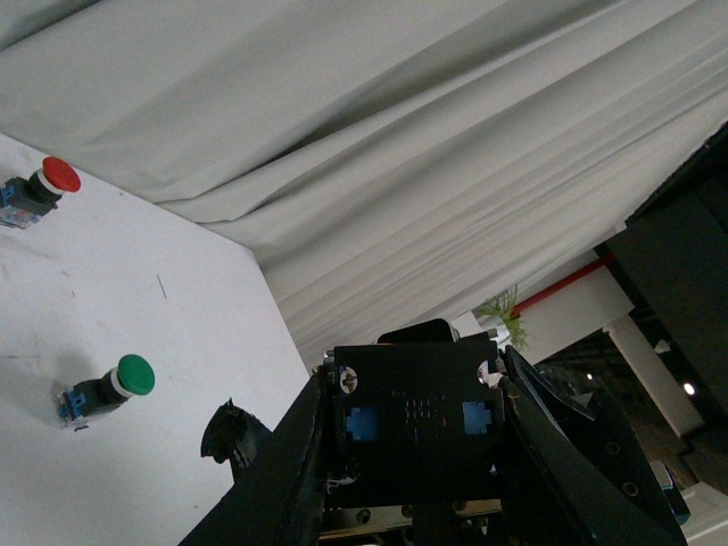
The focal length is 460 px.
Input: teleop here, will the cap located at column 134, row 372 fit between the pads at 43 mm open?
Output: yes
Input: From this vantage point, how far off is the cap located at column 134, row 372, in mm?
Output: about 383 mm
